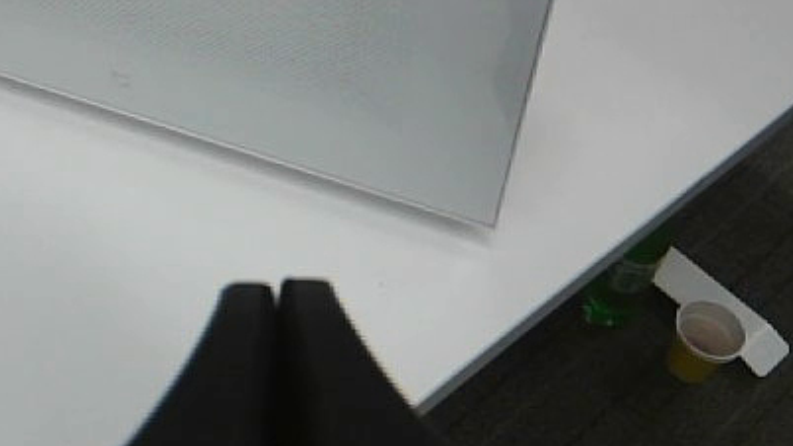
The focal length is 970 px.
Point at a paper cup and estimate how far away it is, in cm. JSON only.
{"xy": [707, 328], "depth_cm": 116.0}
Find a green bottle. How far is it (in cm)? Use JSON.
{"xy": [616, 293], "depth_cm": 117.8}
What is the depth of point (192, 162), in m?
0.454
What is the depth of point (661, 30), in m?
0.503
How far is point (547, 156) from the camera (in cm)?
45.1
